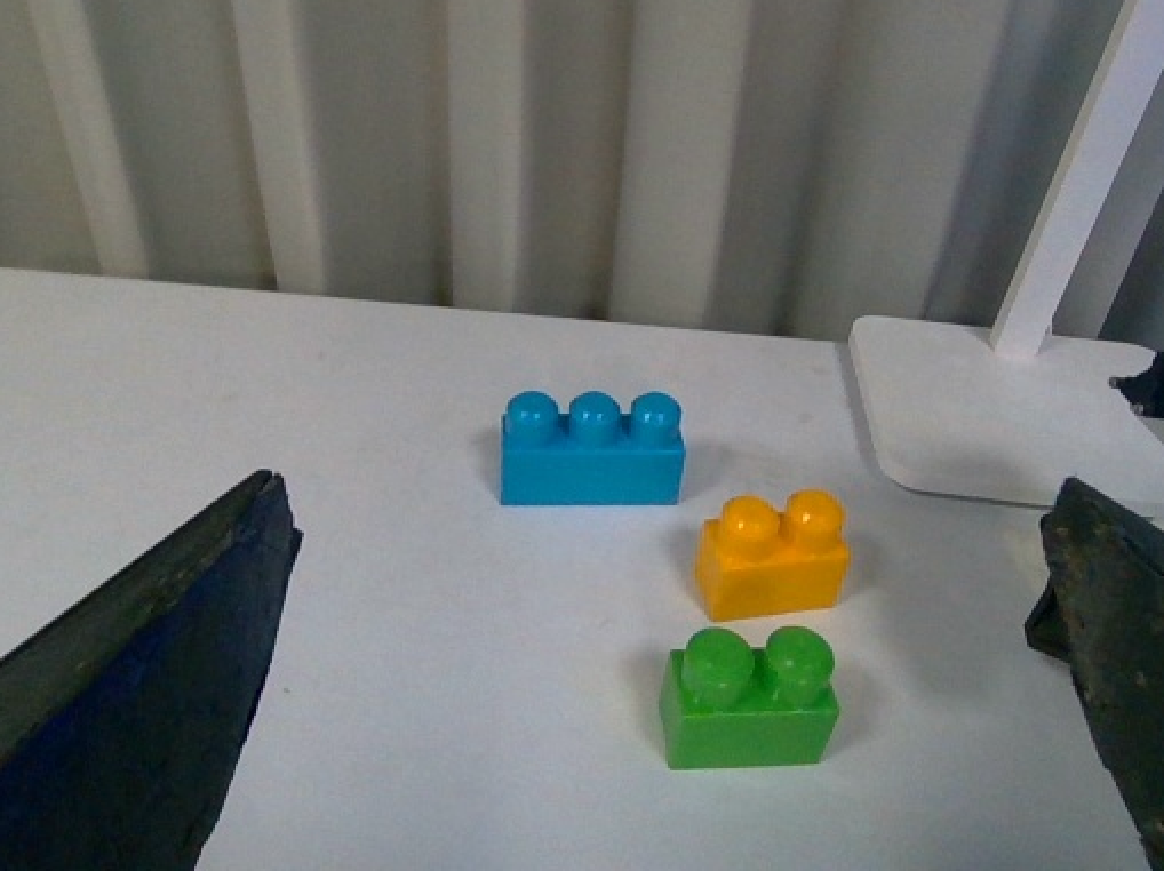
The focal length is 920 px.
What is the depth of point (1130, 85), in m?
0.498
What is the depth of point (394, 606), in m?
0.438
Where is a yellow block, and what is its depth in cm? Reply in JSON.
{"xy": [769, 554], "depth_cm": 42.0}
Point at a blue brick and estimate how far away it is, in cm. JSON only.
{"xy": [591, 446], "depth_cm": 47.8}
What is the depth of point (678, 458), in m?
0.483
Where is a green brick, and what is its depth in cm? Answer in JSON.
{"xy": [751, 698], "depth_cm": 35.9}
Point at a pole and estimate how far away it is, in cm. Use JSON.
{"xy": [1126, 72], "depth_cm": 49.5}
